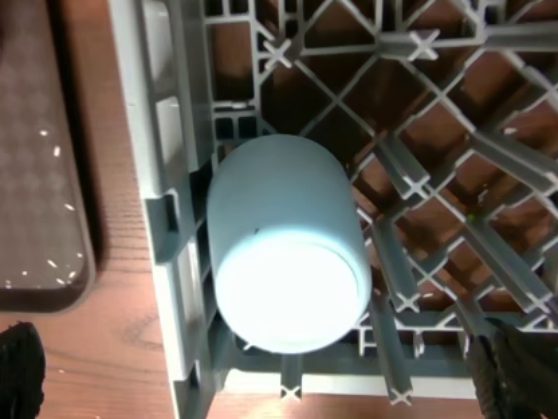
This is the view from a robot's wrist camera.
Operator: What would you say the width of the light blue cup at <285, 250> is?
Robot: 5.6 centimetres.
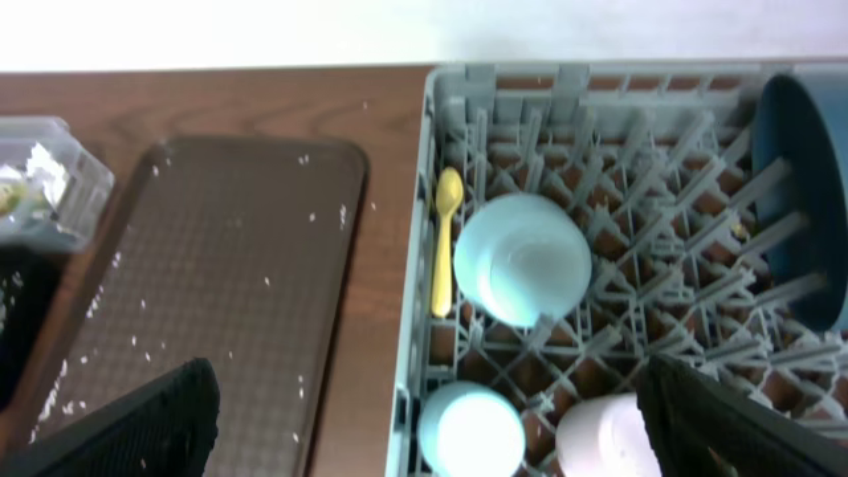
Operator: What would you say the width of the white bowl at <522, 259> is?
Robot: 11.4 centimetres.
